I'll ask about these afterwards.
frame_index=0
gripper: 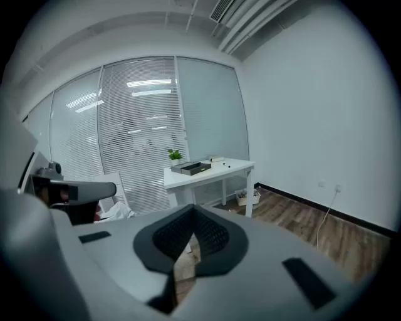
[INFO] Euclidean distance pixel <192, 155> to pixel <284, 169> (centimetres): 139.7
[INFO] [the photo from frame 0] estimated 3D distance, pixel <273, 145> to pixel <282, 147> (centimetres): 14.9
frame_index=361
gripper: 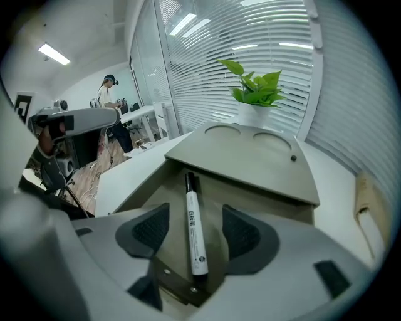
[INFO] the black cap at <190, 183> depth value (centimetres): 14.5
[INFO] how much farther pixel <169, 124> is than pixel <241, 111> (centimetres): 46.0
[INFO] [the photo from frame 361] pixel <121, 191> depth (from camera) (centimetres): 16.7
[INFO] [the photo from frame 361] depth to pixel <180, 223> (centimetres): 11.4
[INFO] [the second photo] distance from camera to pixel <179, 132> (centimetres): 105.6
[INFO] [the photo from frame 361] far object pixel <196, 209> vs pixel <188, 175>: pixel <188, 175>
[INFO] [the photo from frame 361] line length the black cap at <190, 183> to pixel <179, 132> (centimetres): 99.7
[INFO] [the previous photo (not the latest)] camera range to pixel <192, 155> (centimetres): 124.5
